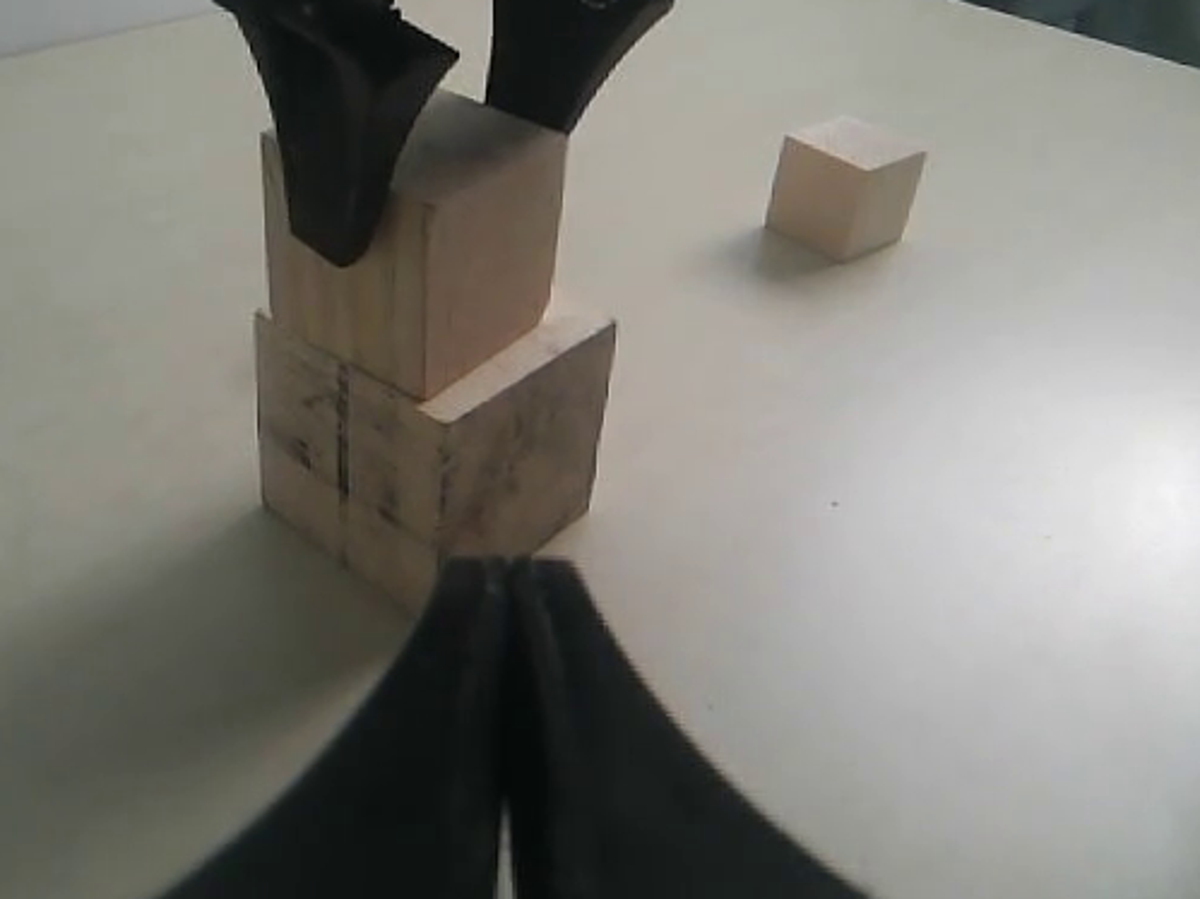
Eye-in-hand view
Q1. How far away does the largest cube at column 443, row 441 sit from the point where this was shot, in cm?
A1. 32.1 cm

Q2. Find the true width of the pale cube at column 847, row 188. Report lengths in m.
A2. 0.069 m

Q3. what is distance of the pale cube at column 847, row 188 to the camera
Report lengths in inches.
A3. 21.6 in

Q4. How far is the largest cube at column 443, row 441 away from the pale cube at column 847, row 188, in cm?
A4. 30.3 cm

